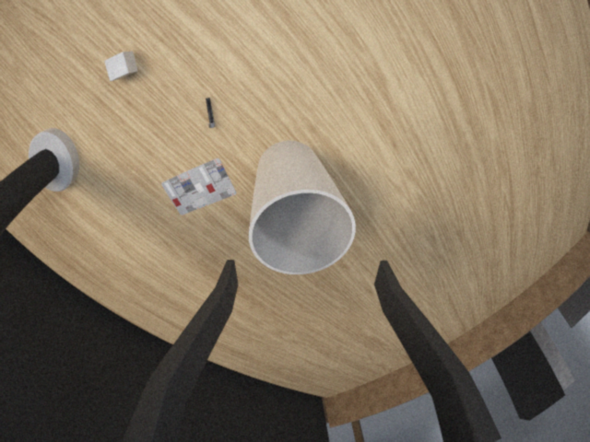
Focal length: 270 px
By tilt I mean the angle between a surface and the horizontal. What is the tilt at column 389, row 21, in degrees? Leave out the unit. 0
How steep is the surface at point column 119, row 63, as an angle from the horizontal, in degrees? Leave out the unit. 0
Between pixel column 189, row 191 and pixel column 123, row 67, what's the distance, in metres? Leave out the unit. 0.17
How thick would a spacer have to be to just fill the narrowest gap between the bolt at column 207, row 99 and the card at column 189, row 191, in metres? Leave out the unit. 0.04
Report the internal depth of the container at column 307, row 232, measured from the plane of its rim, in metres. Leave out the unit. 0.13
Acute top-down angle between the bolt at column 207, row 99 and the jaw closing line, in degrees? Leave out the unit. 86
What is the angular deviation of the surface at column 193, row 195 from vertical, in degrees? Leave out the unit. 90
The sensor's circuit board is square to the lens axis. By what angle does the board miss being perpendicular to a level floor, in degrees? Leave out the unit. 54
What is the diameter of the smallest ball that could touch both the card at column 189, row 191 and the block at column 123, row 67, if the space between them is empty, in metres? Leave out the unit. 0.14
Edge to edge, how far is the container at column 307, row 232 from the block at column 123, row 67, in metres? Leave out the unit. 0.18
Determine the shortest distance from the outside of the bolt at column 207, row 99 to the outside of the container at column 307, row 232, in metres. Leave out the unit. 0.06
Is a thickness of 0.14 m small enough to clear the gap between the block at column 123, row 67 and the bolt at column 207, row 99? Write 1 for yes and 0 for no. 0
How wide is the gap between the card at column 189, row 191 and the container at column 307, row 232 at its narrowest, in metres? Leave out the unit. 0.03
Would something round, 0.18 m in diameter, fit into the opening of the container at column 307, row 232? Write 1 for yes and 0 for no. 0
